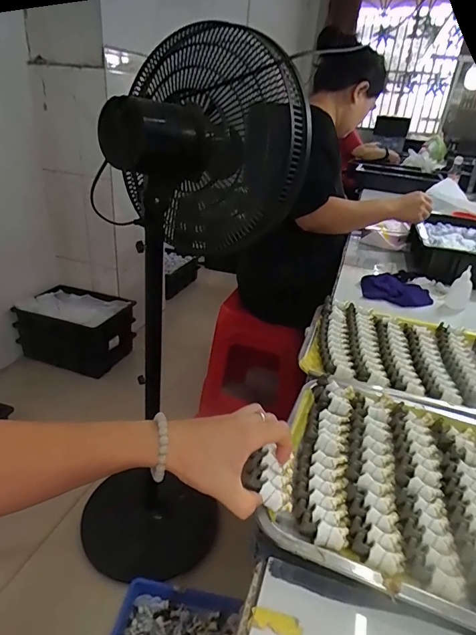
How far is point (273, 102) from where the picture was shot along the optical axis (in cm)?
77.2

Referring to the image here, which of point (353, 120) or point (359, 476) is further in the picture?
point (353, 120)

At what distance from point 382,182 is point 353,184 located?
175mm

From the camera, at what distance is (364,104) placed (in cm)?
122.2

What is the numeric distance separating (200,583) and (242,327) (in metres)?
0.74

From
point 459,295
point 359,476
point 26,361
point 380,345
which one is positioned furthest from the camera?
point 26,361

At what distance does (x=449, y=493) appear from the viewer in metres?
0.41

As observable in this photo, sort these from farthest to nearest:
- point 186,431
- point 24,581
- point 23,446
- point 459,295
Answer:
1. point 24,581
2. point 459,295
3. point 186,431
4. point 23,446

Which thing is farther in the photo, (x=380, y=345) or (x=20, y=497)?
(x=380, y=345)

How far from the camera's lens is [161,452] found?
13.14 inches

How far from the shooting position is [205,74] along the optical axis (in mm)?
819

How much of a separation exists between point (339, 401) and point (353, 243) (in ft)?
2.91

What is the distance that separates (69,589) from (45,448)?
38.54 inches

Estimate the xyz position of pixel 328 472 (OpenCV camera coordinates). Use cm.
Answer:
(9.3, 16.0, 41.6)

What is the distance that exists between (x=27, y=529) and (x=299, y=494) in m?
1.03

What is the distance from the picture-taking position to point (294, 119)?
0.70 metres

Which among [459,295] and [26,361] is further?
[26,361]

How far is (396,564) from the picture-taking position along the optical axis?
340 mm

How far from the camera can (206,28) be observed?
31.34 inches

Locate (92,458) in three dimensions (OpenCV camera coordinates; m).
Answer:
(-0.118, 0.115, 0.328)

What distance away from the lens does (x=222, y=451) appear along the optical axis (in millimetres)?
347

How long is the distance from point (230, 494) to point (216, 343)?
1092 mm

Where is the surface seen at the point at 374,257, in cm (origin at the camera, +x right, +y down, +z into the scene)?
(42.4, -18.9, 126.2)
